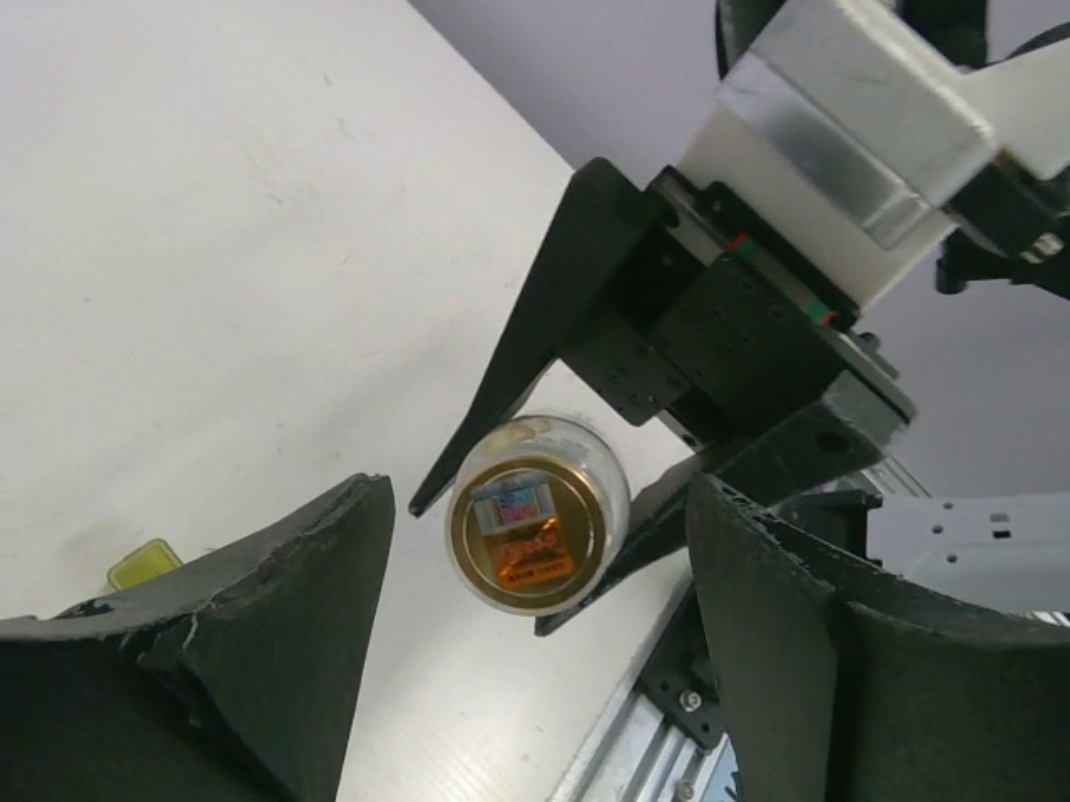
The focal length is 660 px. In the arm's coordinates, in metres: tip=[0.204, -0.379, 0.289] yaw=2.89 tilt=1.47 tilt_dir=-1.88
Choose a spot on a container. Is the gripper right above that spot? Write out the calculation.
Container: pixel (537, 518)
Going straight down, the gripper lands at: (536, 487)
Offset right in the image: about 0.003 m
Offset up in the image: about -0.005 m
Image right, in the arm's axes = (cos(yaw), sin(yaw)) = (cos(2.89), sin(2.89)) = (-0.969, 0.249)
Image up, in the arm's axes = (-sin(yaw), cos(yaw)) = (-0.249, -0.969)
Move = offset right * image right + offset up * image up = 0.003 * (-0.969, 0.249) + (-0.005) * (-0.249, -0.969) = (-0.002, 0.006) m
New position = tip + move = (0.204, -0.379) + (-0.002, 0.006) = (0.202, -0.373) m
Distance to move = sqrt((-0.002)^2 + 0.006^2) = 0.006 m
Lined up (within 0.02 m)? 0.006 < 0.02, so yes
